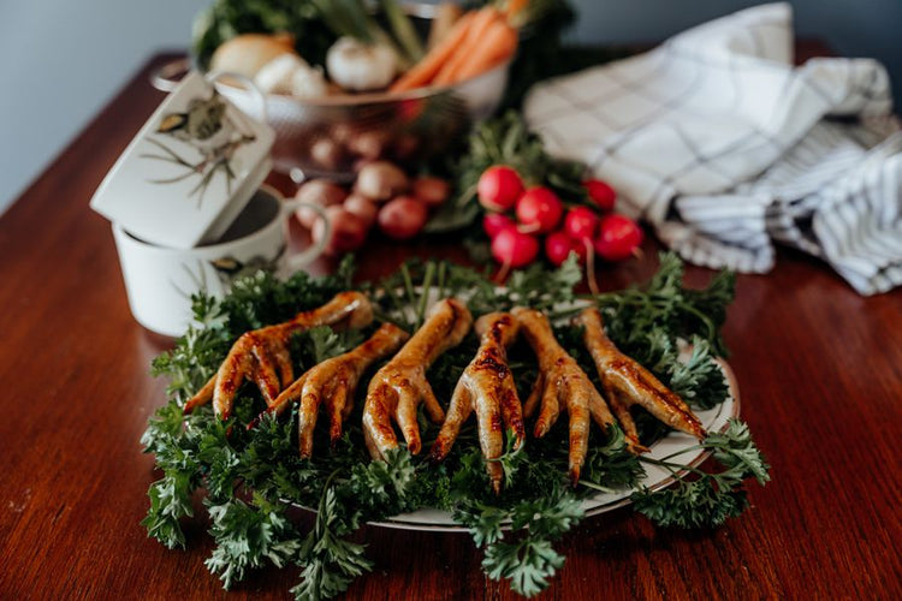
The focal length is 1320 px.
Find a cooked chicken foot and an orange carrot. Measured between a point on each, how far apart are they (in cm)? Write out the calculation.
Cooked chicken foot: pixel (273, 352), depth ≈ 77.2 cm
Orange carrot: pixel (435, 57), depth ≈ 118.3 cm
Difference across the image ≈ 26.5 cm
Depth difference = 118.3 - 77.2 = 41.1 cm
Straight-line distance = √(difference across the image² + depth difference²) = √(26.5² + 41.1²) = 48.9 cm
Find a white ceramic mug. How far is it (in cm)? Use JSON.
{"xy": [209, 263], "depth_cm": 86.4}
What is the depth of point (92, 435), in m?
0.805
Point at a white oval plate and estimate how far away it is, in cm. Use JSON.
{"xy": [619, 497], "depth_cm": 69.2}
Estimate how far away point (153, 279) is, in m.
0.871
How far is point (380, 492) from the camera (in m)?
0.672
